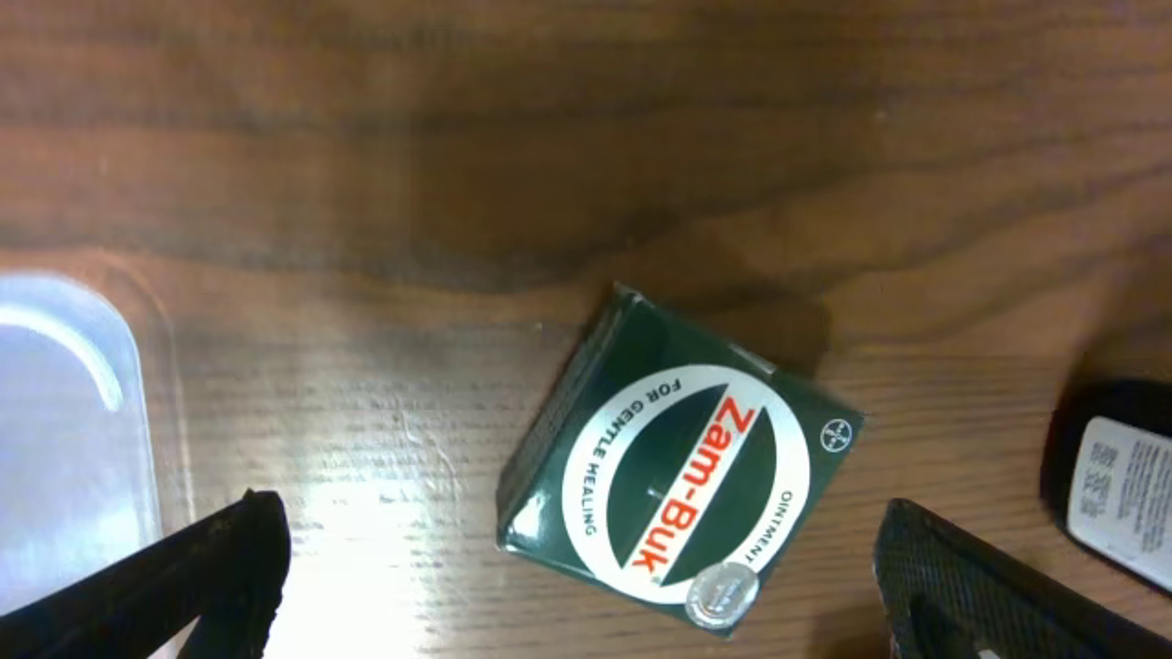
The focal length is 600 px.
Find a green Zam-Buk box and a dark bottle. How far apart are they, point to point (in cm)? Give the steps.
Green Zam-Buk box: at (678, 449), depth ≈ 12.6 cm
Dark bottle: at (1112, 480), depth ≈ 15.3 cm
Offset across the image ≈ 11.8 cm
Depth offset = 15.3 - 12.6 = 2.7 cm
Total distance = √(offset across the image² + depth offset²) = √(11.8² + 2.7²) = 12.1 cm
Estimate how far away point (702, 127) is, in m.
0.14
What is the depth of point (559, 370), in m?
0.15
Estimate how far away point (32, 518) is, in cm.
13.1
